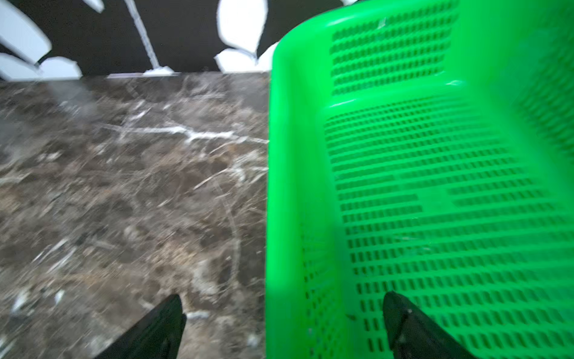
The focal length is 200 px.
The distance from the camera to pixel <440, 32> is 22.4 cm.
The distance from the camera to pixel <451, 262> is 15.5 cm.
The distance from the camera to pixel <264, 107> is 31.0 cm.
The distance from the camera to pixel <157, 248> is 19.1 cm.
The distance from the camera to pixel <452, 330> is 13.3 cm.
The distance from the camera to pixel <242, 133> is 27.8 cm.
